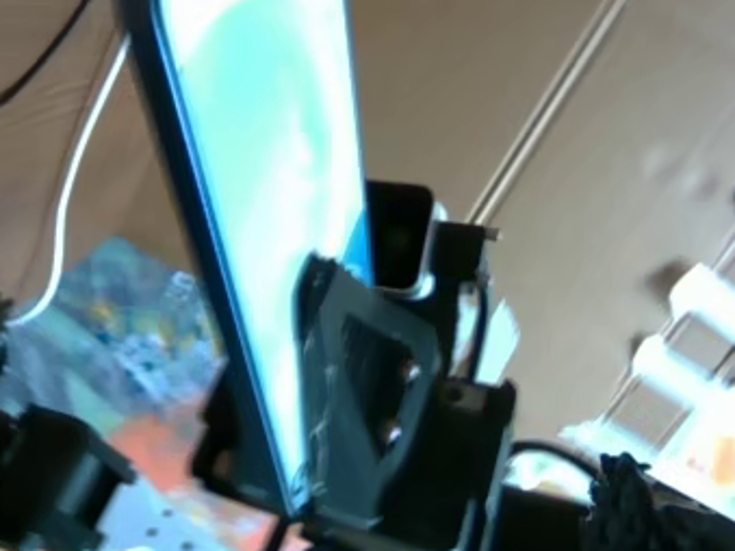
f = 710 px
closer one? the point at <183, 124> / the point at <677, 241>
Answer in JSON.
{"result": "point at <183, 124>"}

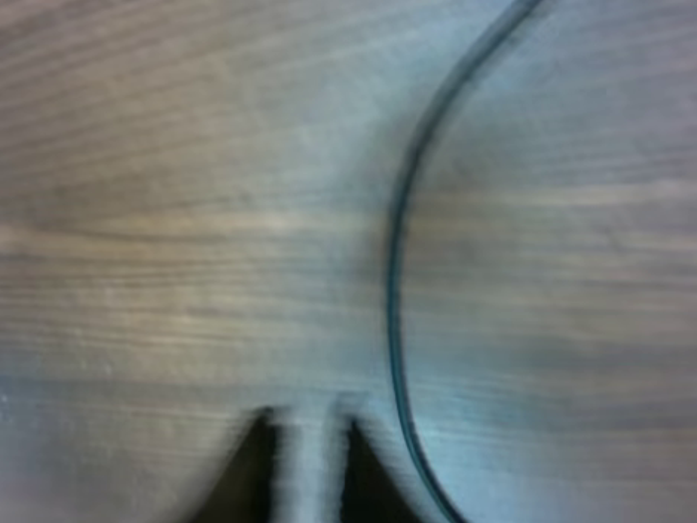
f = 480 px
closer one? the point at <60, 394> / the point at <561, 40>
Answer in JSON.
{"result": "point at <561, 40>"}

